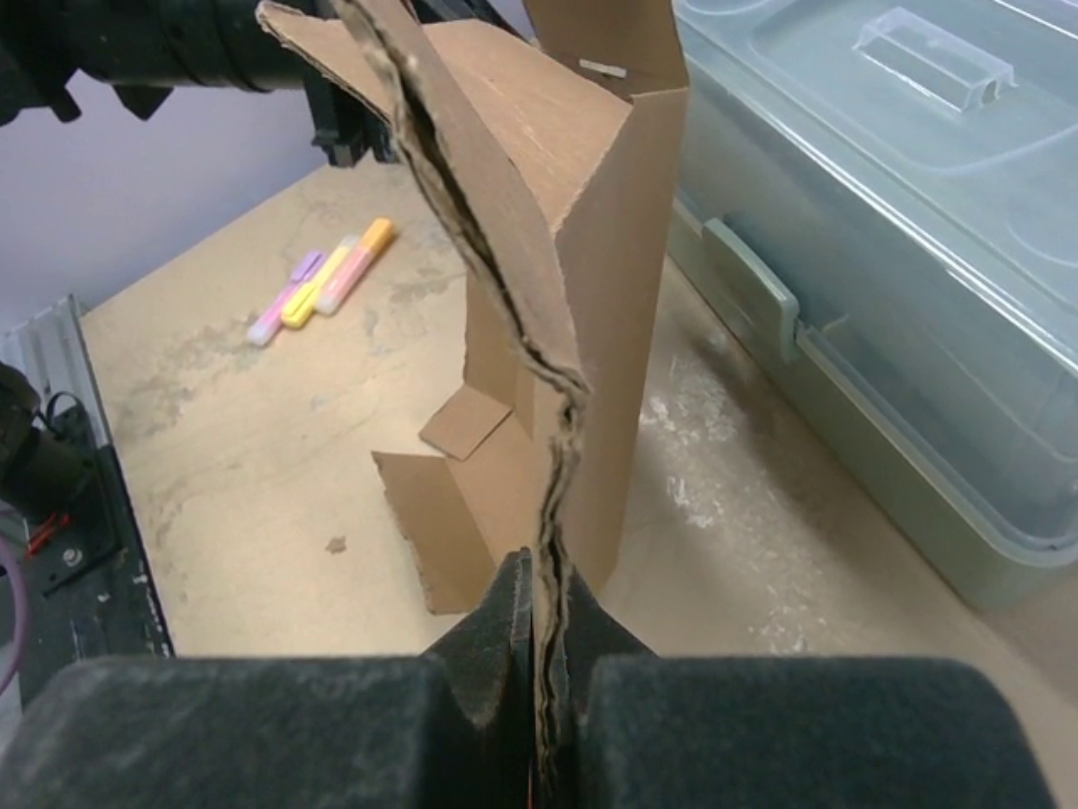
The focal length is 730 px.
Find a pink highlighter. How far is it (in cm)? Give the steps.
Pixel: (265, 327)
Endpoints: (252, 345), (322, 252)
Size in the image = √((322 − 252)² + (345 − 252)²) = 116 px
Actual size ≈ 11.8 cm
Distance = focal length × actual size / size in the image = 730 × 11.8 / 116 = 74.3 cm
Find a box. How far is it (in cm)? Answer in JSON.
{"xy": [969, 167], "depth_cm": 31.1}
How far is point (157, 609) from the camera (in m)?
0.56
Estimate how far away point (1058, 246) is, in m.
0.28
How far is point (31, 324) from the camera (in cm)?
81.6
